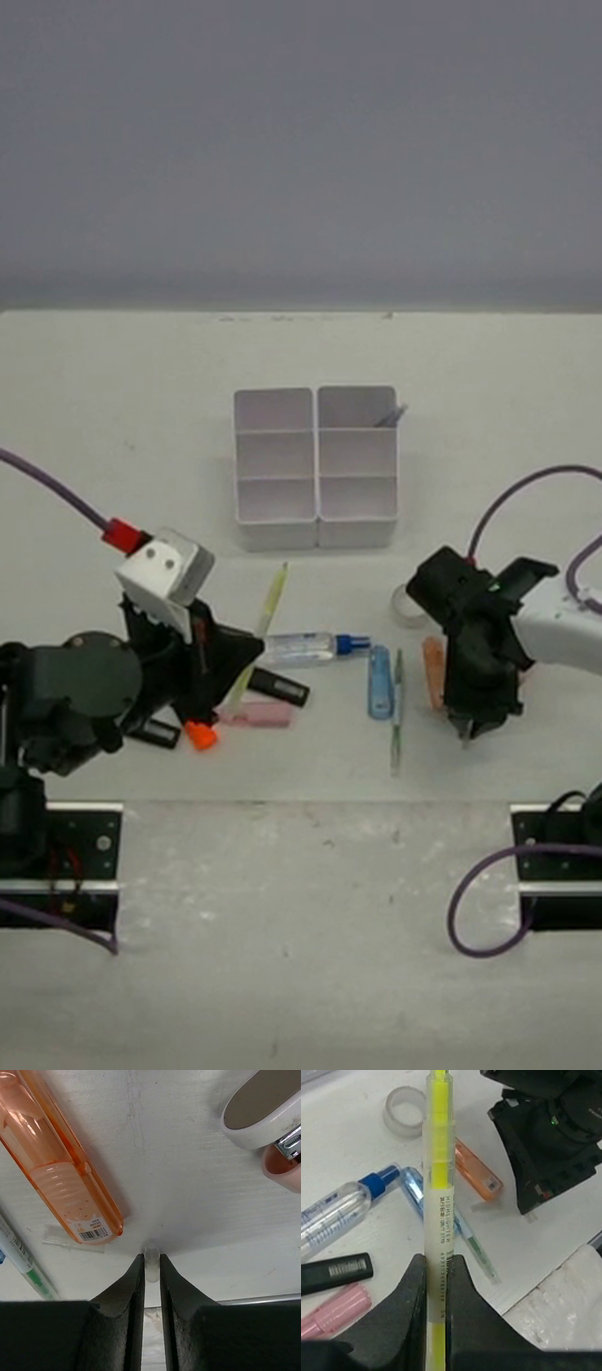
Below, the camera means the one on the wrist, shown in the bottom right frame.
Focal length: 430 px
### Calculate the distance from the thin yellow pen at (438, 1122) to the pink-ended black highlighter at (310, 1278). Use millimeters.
280 mm.

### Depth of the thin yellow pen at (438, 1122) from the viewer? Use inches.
5.0 in.

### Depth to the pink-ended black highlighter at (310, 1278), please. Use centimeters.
36.9 cm.

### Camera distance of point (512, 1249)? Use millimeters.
456 mm.

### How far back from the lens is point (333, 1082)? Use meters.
0.452 m.

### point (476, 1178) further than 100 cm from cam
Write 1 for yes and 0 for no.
0

